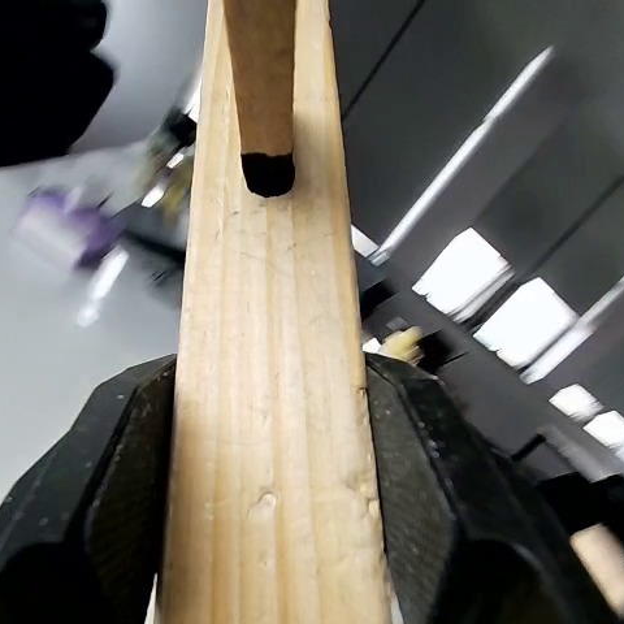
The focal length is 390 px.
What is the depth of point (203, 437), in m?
0.080
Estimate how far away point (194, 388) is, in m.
0.084
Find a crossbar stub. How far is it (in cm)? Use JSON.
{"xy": [261, 77], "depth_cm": 7.5}
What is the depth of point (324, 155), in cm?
10.3
